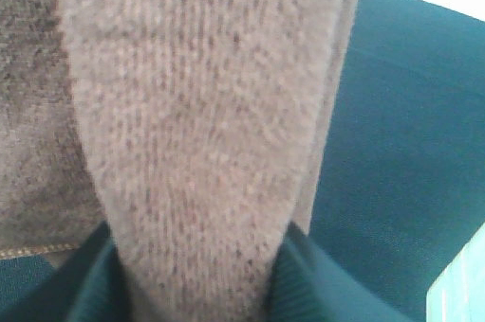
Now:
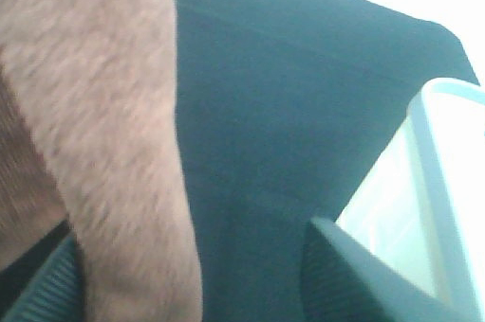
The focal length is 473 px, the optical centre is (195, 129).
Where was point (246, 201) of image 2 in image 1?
[349, 229]
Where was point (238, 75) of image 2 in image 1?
[341, 97]
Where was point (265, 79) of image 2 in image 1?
[369, 102]
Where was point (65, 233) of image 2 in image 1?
on the gripper
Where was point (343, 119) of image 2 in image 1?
[457, 148]
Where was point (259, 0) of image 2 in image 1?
[363, 21]
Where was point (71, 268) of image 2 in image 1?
on the gripper
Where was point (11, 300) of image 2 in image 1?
on the gripper
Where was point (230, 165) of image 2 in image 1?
[332, 190]
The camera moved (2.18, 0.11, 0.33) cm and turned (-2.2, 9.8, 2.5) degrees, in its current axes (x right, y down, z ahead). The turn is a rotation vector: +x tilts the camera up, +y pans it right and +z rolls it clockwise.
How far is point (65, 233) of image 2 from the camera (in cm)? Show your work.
In image 1: it moves with the camera, so can't triangulate
Estimated depth ≈ 10.5 cm
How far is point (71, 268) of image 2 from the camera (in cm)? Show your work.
In image 1: it moves with the camera, so can't triangulate
Estimated depth ≈ 10.2 cm
